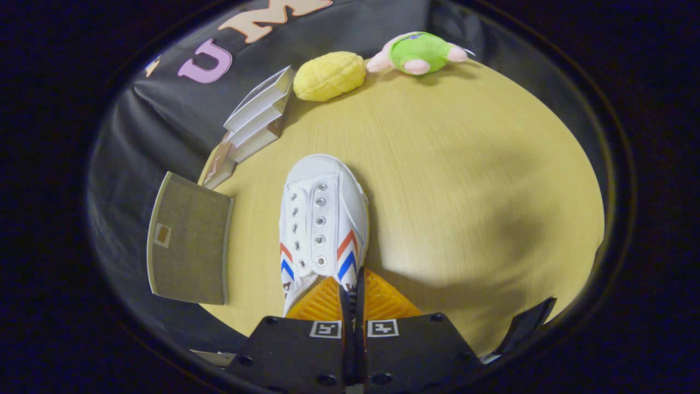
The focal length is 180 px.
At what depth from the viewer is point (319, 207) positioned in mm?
154

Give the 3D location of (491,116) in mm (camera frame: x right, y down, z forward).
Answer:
(186, -137, 161)

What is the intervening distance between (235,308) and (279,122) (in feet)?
1.560

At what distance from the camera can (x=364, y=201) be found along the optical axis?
0.168 meters

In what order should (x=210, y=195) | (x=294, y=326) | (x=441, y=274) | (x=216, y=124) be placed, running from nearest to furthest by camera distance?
(x=294, y=326), (x=441, y=274), (x=210, y=195), (x=216, y=124)

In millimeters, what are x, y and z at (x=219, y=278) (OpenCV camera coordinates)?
(-262, 165, 245)

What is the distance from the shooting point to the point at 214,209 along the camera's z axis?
28.6 cm

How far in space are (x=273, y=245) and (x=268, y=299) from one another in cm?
9.6

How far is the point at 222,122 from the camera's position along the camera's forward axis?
0.681 metres

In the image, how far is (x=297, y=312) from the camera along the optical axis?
8.3 cm

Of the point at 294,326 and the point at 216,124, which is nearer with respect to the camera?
the point at 294,326

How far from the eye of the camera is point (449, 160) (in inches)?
6.72

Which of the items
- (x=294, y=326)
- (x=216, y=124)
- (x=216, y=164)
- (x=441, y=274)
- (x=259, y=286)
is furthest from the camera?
(x=216, y=124)

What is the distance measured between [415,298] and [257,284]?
230 mm

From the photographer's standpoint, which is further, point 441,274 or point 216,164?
point 216,164

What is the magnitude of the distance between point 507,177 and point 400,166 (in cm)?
12.3

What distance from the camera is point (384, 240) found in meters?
0.170

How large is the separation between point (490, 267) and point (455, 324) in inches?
2.68

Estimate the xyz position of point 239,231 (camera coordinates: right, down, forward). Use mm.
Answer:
(-217, 60, 287)

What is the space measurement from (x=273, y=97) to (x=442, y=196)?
0.369m

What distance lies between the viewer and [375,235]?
0.576 feet

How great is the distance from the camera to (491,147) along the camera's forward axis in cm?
15.1

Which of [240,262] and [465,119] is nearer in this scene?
[465,119]
